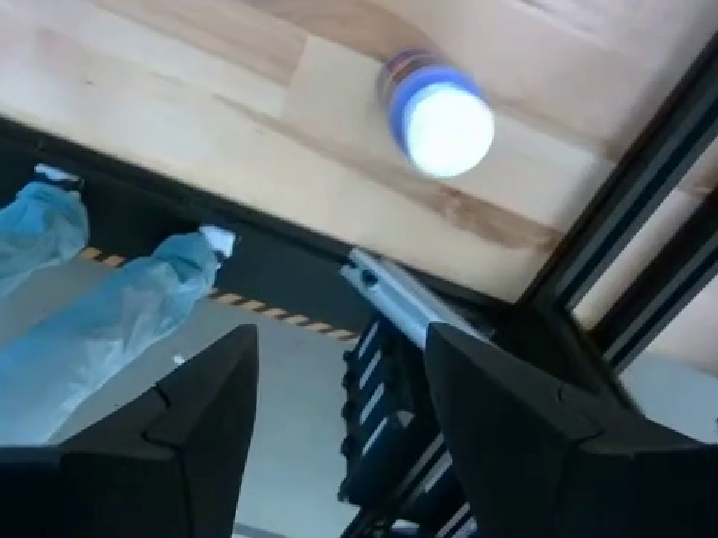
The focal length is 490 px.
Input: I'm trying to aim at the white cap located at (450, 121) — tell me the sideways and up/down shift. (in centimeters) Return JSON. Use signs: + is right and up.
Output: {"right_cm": 3.2, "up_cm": 4.5}
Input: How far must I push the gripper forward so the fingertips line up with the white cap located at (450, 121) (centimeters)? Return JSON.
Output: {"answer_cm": 5.3}
